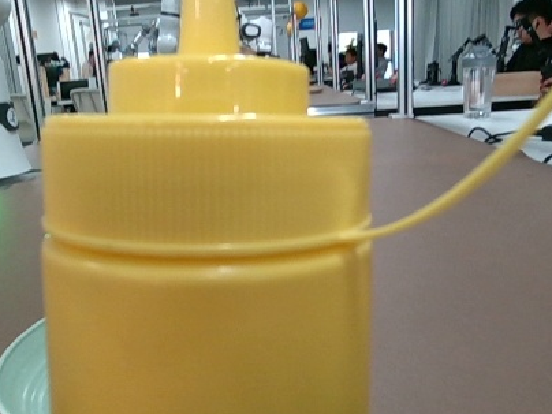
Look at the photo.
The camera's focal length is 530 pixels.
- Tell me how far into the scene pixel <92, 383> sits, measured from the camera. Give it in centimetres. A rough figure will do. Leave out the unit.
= 8
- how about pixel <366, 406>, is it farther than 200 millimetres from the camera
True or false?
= false
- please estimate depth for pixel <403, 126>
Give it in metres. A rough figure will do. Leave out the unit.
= 1.42
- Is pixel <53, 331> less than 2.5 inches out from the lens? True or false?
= false
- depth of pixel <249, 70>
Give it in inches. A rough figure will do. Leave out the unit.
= 3
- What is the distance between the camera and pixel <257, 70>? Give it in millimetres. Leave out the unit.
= 87
